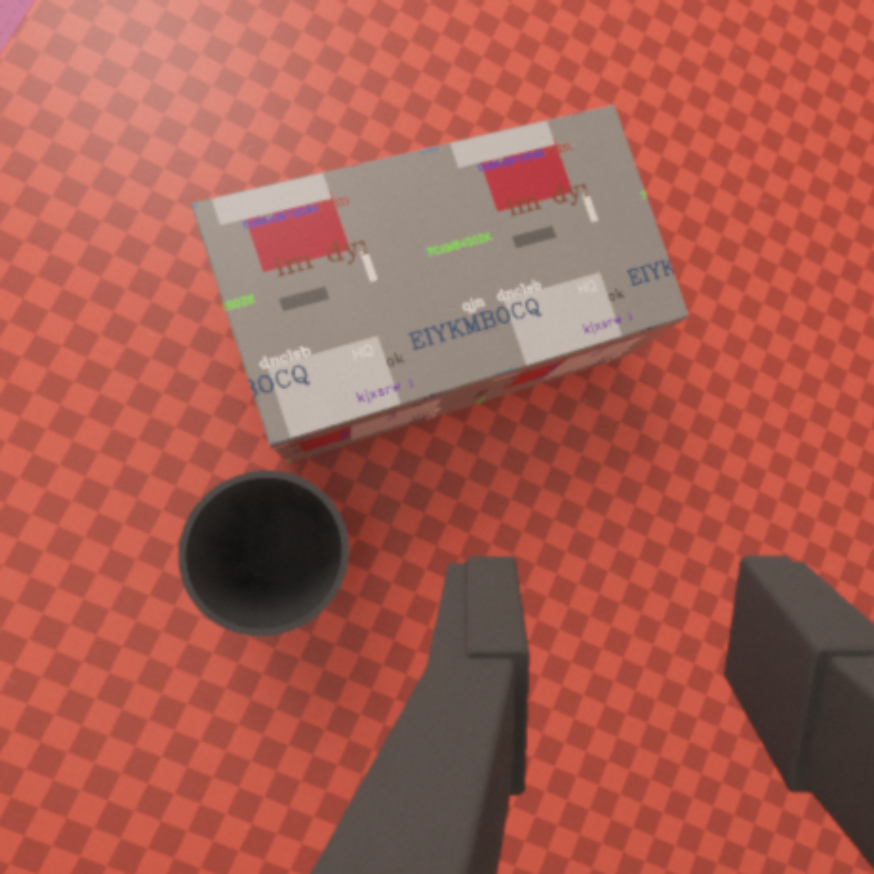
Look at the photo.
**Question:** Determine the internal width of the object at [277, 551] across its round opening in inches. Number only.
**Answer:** 2.3

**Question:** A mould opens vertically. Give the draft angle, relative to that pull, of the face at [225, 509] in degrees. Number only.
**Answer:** 7

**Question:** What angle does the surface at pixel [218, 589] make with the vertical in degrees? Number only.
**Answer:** 6

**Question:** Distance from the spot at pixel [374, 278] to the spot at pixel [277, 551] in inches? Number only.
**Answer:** 5.4

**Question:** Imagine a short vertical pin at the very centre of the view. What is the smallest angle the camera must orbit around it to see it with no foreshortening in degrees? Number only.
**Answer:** 80

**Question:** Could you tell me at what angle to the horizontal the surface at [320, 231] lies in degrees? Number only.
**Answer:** 0

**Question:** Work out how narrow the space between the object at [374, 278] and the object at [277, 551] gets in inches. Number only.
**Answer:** 0.3

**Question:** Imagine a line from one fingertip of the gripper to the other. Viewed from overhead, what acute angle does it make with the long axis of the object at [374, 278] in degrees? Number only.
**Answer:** 19

